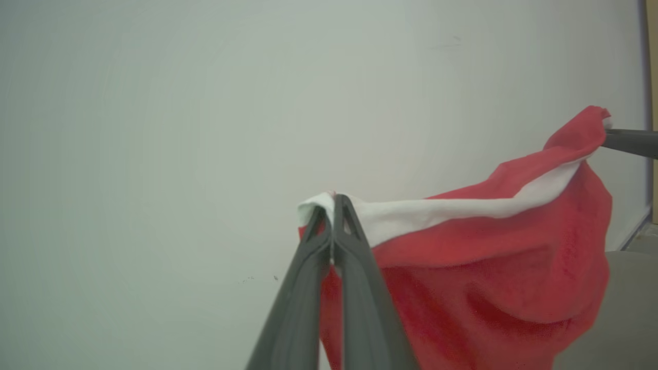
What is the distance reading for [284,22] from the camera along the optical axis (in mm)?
378

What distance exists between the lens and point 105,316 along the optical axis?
284mm

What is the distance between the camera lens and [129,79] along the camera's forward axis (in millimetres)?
315

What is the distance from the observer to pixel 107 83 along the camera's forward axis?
30.9cm

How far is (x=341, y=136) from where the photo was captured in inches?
16.73

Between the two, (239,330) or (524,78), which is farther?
(524,78)

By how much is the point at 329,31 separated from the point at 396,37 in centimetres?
12.1

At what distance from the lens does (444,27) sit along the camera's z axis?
0.441 meters

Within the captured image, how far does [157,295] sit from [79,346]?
0.099 m

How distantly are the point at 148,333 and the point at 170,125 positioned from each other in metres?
0.262

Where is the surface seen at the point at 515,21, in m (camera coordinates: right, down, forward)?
(0.356, -0.338, 0.458)

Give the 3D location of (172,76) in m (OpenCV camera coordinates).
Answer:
(-0.203, -0.156, 0.313)

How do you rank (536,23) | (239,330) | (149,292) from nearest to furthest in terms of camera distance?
1. (149,292)
2. (239,330)
3. (536,23)

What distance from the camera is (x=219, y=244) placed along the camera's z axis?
1.092 feet

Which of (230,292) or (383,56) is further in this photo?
(383,56)

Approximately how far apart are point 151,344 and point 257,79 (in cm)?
37.6

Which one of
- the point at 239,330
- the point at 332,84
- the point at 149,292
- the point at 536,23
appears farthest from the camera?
the point at 536,23

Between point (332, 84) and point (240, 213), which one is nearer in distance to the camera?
point (240, 213)

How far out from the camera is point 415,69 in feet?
1.450

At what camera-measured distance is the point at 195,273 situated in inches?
12.66

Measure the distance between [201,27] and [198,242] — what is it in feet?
0.965

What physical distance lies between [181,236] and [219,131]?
5.77 inches

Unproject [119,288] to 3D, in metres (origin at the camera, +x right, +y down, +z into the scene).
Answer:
(-0.254, 0.110, 0.289)
